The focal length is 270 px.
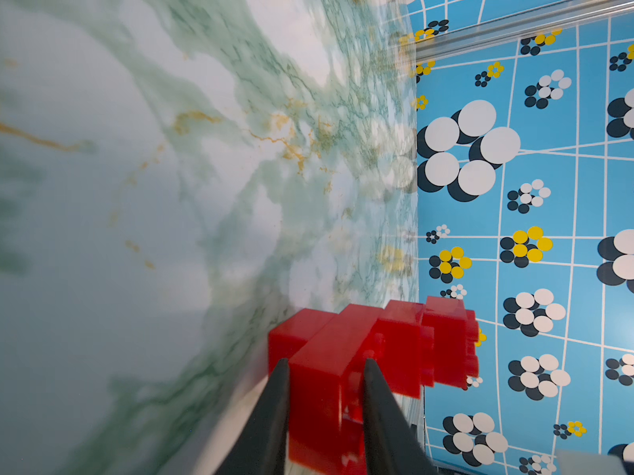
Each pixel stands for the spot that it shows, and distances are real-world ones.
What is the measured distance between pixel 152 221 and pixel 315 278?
0.098 metres

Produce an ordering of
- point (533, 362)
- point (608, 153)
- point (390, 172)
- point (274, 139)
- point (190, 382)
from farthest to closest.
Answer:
point (533, 362) → point (608, 153) → point (390, 172) → point (274, 139) → point (190, 382)

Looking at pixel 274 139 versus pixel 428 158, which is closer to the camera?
pixel 274 139

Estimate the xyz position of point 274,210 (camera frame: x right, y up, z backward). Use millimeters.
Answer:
(-18, 11, -115)

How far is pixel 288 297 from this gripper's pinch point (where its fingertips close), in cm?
3.9

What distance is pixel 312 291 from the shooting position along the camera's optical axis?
0.495ft

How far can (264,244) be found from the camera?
0.110 meters

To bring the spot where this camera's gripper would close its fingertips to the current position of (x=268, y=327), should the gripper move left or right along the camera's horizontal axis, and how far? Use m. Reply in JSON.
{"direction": "left", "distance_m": 0.022}

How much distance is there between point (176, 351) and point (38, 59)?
0.067 metres

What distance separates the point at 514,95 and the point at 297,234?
0.669m

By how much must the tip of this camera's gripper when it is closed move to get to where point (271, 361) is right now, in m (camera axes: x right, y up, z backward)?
(-0.020, -0.003, -0.016)

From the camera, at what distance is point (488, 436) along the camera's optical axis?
2.136 feet

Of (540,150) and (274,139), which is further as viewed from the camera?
(540,150)

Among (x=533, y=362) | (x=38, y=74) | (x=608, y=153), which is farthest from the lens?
(x=533, y=362)

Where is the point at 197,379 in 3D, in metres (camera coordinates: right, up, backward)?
(-0.036, -0.040, -0.083)

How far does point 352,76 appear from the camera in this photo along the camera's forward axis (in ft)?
0.666

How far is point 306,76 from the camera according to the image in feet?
0.448

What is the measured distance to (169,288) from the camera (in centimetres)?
7.3

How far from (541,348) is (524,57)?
58.9cm

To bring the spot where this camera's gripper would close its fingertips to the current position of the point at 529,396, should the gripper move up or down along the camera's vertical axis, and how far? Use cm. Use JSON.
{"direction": "down", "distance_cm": 28.7}

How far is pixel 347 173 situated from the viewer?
0.198 m

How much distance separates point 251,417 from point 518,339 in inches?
28.75

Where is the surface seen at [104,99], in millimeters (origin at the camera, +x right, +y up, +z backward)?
(-46, 28, -57)

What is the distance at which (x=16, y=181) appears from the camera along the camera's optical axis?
1.82 inches

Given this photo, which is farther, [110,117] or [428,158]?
[428,158]

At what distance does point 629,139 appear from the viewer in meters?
0.486

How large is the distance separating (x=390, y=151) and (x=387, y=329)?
0.879 ft
